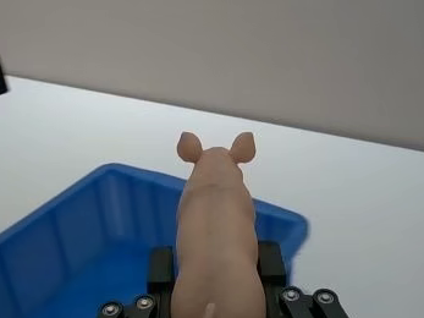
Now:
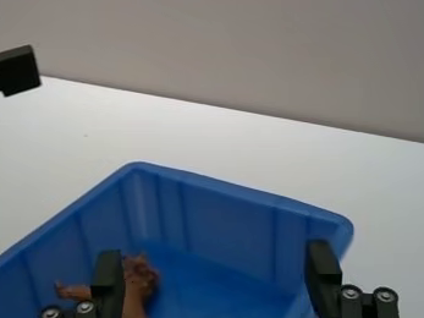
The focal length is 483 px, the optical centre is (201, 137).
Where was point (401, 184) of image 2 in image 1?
[368, 185]
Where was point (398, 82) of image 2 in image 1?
[369, 88]
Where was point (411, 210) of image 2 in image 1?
[375, 211]
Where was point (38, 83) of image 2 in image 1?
[6, 89]
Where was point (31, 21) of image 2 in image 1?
[18, 26]
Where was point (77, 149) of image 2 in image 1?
[60, 151]
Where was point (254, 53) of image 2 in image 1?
[233, 59]
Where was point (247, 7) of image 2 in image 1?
[225, 15]
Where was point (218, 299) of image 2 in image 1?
hidden
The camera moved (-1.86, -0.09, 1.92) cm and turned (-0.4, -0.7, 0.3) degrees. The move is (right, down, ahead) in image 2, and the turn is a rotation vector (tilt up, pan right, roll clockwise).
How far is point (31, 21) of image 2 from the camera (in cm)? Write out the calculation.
Same point in image 1: (18, 26)
Lens distortion: small
Corrected for the turn = (18, 26) rotated by (0.4, 0.7, -0.3) degrees = (24, 24)
Shift in x = 24 - 31 = -7 px, too small to triangulate
Estimated depth: about 76.0 cm
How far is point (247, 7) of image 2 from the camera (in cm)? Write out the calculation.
Same point in image 1: (225, 15)
Lens distortion: small
Corrected for the turn = (225, 15) rotated by (0.4, 0.7, -0.3) degrees = (230, 11)
Shift in x = 230 - 247 = -17 px
Pixels from centre = 230 - 201 = 29 px
Depth = (focal length * move right - pixels from centre * move ahead) / shift = (483 * (-1.86) - 29 * 1.92) / (-17) = (-898.38 - 55.68) / (-17) = -954.06 / (-17) = 56.1 cm
